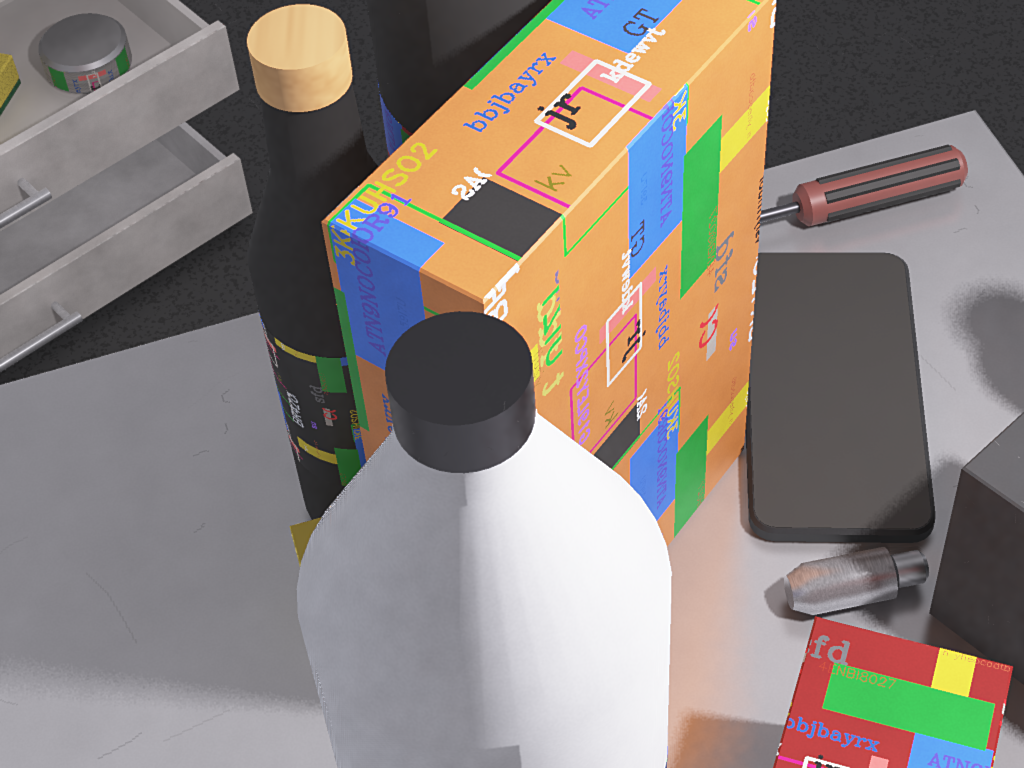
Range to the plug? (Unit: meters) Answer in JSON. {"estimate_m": 0.688}
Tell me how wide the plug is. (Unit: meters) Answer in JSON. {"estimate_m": 0.019}
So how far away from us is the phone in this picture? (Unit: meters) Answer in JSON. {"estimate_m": 0.753}
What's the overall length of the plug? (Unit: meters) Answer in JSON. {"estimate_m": 0.054}
